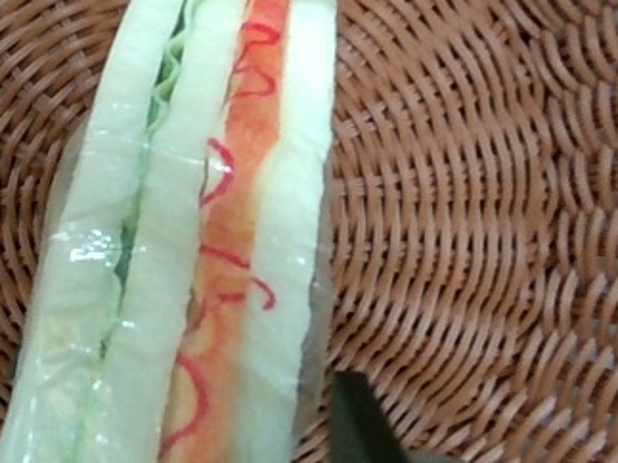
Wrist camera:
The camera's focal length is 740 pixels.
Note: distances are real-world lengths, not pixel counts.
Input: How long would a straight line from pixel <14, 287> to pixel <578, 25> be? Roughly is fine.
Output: 17 centimeters
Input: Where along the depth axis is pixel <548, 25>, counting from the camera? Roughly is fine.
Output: 21 centimeters
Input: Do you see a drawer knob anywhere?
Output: No
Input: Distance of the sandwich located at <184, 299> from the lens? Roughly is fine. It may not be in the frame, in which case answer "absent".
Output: 13 centimeters
